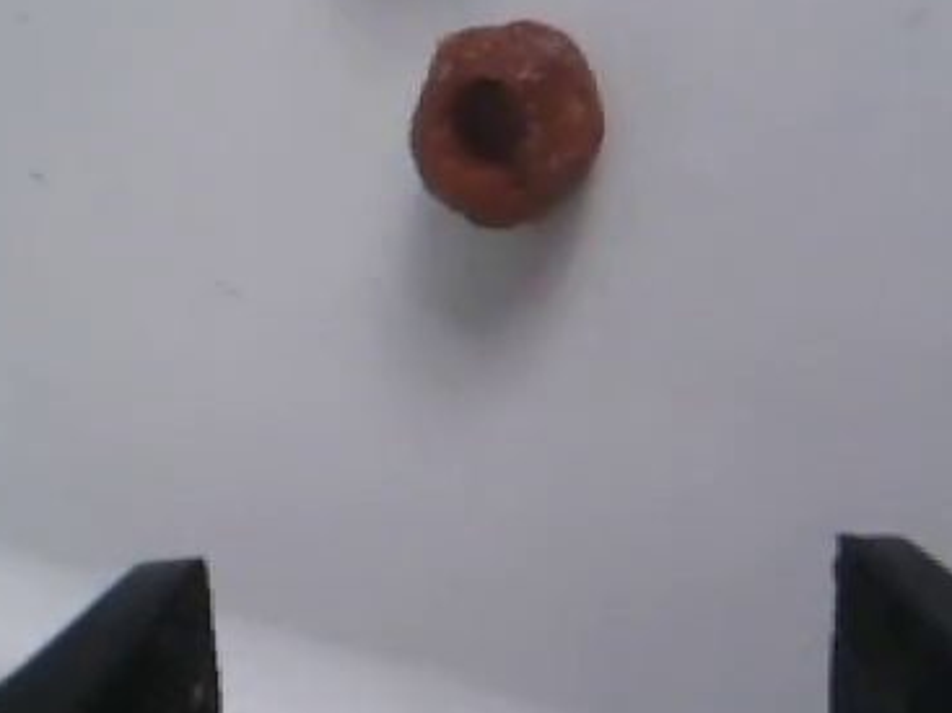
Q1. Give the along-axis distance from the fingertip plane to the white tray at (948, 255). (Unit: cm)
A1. Close to 5 centimetres.

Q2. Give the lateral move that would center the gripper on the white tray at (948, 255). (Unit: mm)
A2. That's 54 millimetres right.

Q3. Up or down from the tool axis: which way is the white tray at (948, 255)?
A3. Move the gripper up.

